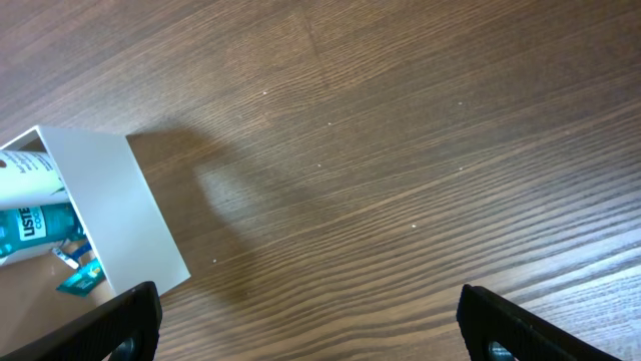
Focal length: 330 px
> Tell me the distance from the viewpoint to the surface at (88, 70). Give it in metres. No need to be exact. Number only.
0.39
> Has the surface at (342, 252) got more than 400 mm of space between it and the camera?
No.
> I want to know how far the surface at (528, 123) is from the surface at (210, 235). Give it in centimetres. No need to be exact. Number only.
35
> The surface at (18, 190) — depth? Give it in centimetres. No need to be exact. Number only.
26
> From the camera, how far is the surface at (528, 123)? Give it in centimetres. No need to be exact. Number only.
31
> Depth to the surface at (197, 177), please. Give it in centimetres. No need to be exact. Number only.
37
